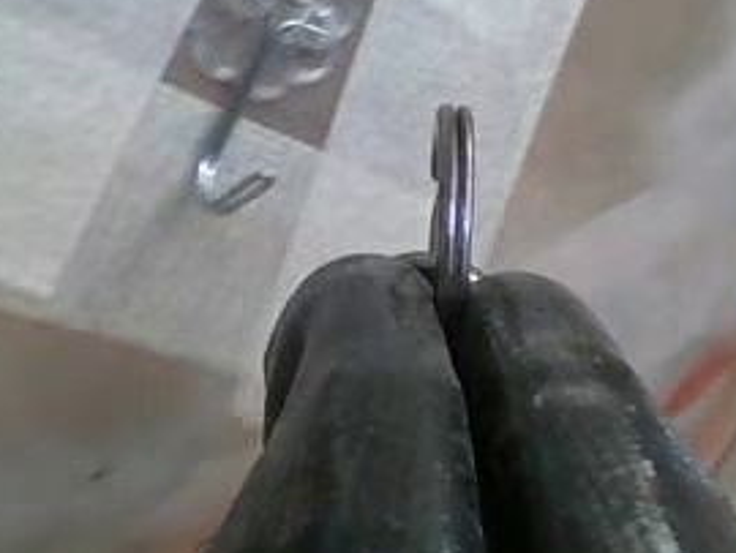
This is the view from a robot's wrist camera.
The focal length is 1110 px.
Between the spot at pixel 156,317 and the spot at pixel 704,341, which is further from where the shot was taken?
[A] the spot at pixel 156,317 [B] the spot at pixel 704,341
[B]

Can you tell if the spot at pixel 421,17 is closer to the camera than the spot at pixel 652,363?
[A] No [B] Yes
[B]

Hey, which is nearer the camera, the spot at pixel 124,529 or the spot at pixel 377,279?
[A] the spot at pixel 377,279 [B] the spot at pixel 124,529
[A]

